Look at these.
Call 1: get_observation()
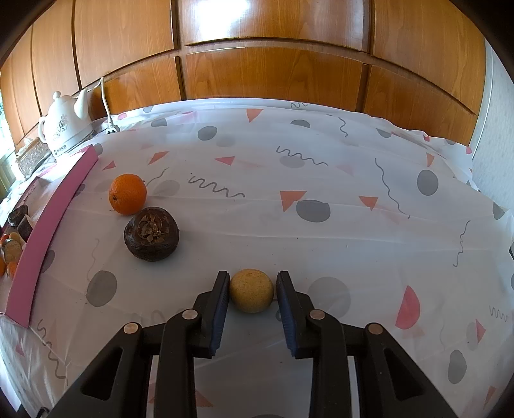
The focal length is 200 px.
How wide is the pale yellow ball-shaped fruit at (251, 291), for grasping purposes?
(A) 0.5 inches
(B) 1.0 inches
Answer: B
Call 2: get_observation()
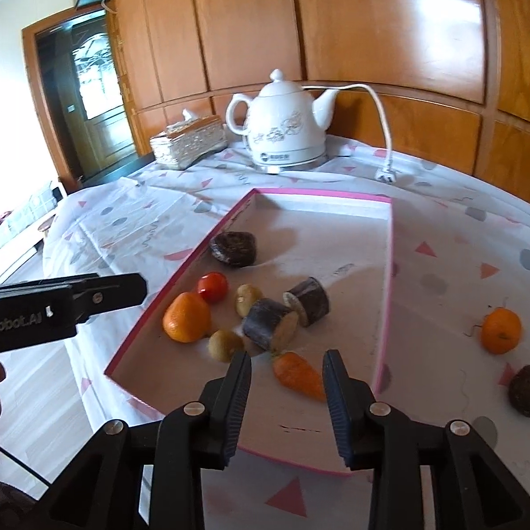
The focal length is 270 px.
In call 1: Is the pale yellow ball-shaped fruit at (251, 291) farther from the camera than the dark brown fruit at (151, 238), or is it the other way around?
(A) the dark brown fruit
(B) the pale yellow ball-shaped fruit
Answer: A
